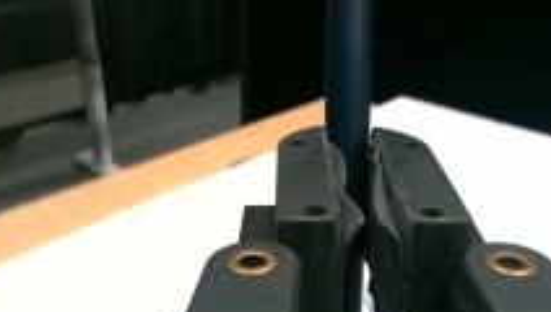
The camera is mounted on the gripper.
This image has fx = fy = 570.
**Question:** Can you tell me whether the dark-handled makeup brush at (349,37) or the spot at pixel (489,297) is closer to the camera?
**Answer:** the spot at pixel (489,297)

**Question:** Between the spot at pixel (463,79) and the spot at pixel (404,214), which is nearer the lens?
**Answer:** the spot at pixel (404,214)

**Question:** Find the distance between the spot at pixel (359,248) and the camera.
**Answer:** 100 mm

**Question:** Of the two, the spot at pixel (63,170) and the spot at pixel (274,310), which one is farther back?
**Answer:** the spot at pixel (63,170)

